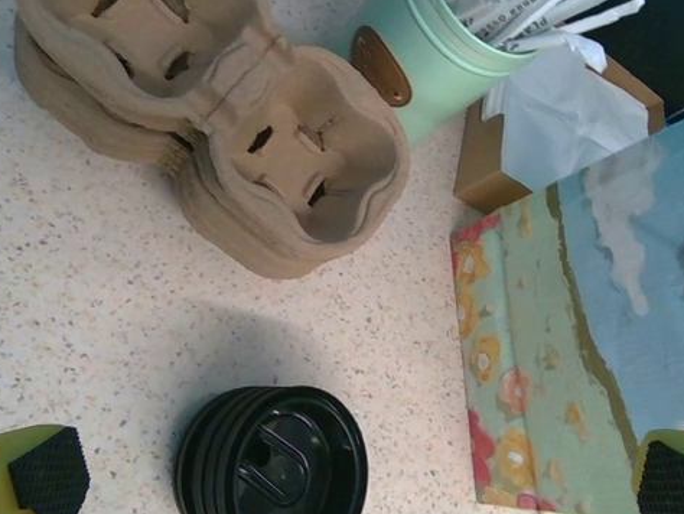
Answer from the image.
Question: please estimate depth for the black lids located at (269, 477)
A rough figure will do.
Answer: approximately 296 mm

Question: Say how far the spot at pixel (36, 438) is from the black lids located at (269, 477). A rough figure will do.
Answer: approximately 230 mm

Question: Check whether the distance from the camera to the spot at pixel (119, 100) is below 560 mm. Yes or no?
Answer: yes

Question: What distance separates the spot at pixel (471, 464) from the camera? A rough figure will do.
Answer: approximately 422 mm

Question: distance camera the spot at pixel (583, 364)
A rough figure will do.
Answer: approximately 335 mm

